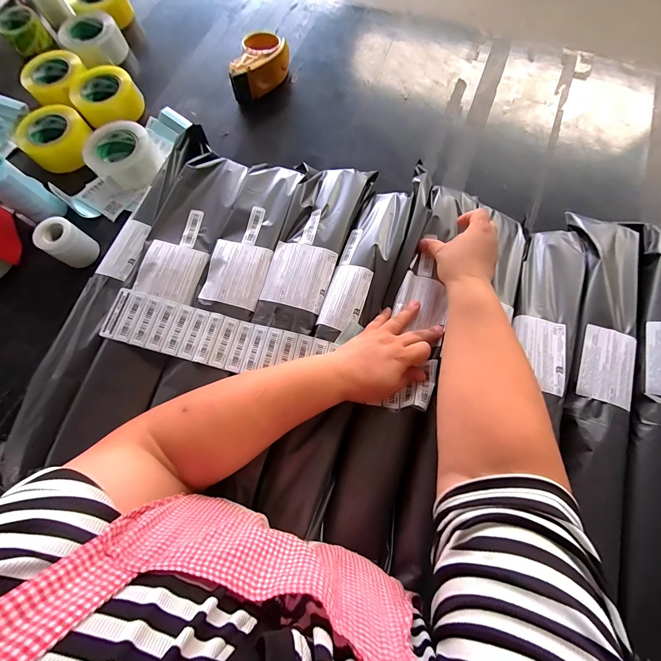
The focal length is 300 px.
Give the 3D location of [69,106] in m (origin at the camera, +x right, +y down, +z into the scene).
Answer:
(-0.531, -0.456, 0.613)

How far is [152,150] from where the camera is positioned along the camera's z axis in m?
0.58

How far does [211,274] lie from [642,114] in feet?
2.92

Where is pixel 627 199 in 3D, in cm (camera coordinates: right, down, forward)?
(55.3, -24.4, 56.1)

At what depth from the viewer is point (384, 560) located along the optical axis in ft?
1.14

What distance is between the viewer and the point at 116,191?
577 millimetres

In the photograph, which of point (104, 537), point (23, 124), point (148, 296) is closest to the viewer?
point (104, 537)

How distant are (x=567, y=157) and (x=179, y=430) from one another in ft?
2.64

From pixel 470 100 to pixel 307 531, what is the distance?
83.5 cm

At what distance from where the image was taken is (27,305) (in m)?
0.54

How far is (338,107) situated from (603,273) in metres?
0.59

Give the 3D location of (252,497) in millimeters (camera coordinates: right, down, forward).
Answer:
(-96, 206, 373)

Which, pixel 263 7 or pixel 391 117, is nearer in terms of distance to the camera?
pixel 391 117

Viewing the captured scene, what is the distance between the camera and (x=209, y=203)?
0.48 m

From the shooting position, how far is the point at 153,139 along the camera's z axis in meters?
0.60

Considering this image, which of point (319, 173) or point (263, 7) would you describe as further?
point (263, 7)

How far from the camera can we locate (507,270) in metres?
0.44

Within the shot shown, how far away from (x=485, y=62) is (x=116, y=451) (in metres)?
0.96

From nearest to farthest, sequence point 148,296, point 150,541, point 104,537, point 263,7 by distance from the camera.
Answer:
point 104,537, point 150,541, point 148,296, point 263,7

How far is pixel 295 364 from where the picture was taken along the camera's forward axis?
35.4 cm

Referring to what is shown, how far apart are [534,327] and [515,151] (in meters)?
0.41

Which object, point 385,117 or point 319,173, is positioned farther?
point 385,117

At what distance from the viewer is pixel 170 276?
0.43m
